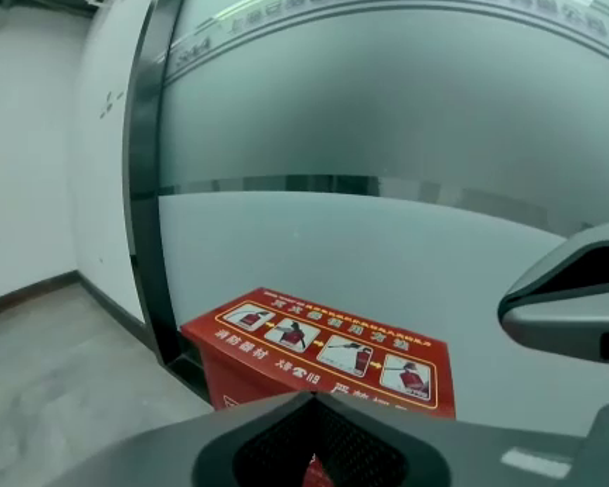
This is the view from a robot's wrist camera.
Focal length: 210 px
| straight-line distance the point at [478, 155] to the dark upright frame post near [149, 182] | 881 millimeters. |
| straight-line distance the point at [367, 210] to the point at [491, 387] | 477 millimeters. |
| straight-line distance the point at [186, 399] to the point at [388, 193] | 1073 millimeters. |
